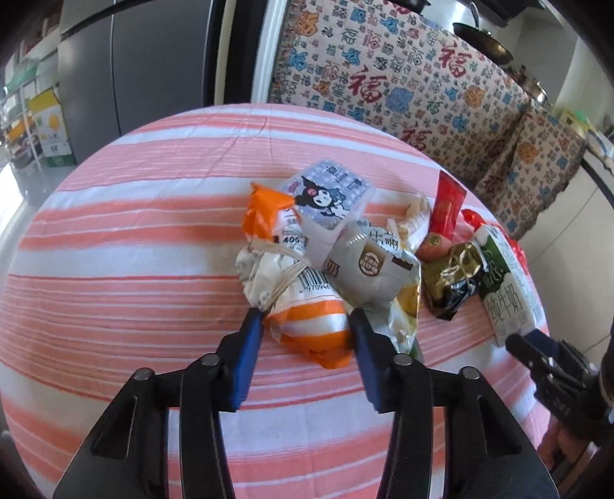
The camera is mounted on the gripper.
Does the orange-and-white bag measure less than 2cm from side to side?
no
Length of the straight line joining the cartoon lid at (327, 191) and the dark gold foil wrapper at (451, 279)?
11.8cm
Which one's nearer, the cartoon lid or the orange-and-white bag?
the orange-and-white bag
